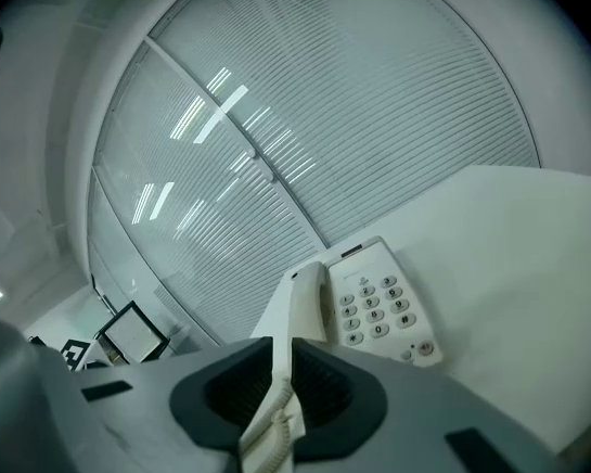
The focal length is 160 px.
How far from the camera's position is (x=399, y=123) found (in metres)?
0.43

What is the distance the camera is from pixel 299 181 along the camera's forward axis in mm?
564

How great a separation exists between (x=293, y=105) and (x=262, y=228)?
0.46 m

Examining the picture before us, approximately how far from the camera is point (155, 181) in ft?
2.26

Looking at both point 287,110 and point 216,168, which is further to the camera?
point 216,168

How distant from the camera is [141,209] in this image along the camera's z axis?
0.78 meters

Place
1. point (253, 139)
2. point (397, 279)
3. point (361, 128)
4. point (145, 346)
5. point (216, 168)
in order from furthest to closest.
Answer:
point (145, 346)
point (216, 168)
point (253, 139)
point (361, 128)
point (397, 279)

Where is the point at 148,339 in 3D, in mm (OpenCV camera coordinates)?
(-1194, 812, 869)

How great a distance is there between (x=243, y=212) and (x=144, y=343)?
1397 mm

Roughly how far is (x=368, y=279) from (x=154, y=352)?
5.421 feet

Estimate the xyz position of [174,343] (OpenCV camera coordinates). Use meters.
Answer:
(-1.369, 1.192, 1.331)

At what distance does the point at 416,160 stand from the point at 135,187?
1.40m

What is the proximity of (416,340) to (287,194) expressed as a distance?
0.53m

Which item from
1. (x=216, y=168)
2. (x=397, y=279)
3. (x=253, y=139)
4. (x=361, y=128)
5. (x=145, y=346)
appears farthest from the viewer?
(x=145, y=346)

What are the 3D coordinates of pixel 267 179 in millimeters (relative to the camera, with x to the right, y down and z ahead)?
(-95, -199, 554)

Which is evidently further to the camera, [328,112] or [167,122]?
[167,122]

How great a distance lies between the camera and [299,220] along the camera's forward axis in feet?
1.93

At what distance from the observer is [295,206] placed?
57.4 cm

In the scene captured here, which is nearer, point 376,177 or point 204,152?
point 376,177

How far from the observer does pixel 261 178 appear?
23.02 inches

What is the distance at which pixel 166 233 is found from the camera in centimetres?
78.5

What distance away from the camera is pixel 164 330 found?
1.27 meters

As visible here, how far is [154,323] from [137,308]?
0.65 metres
